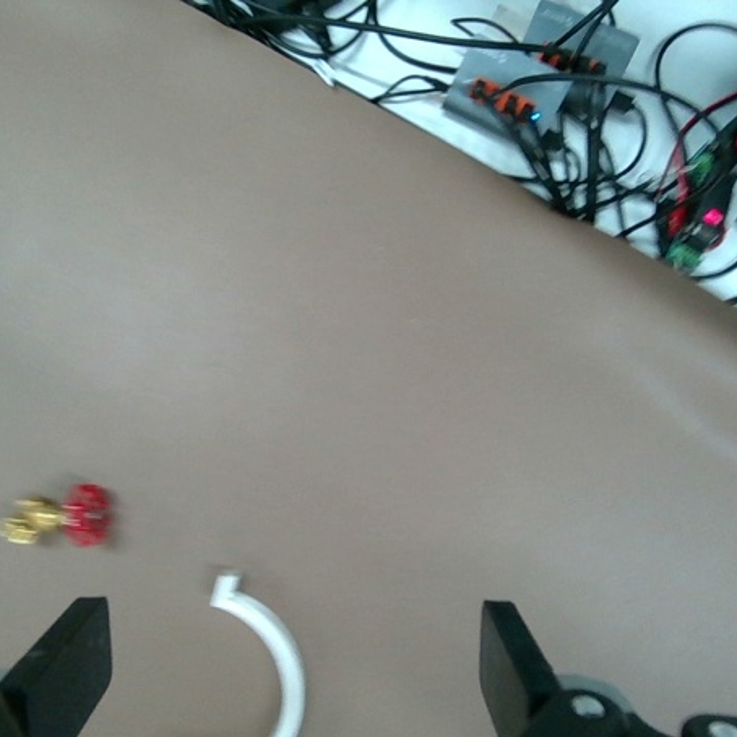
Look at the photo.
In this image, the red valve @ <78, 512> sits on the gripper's left.
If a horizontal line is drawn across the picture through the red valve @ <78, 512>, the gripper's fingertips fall below it.
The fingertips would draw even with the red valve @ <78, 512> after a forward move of 32 cm.
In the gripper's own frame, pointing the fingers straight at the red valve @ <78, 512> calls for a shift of 19 cm left and 6 cm down.
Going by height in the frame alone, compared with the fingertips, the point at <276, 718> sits lower.
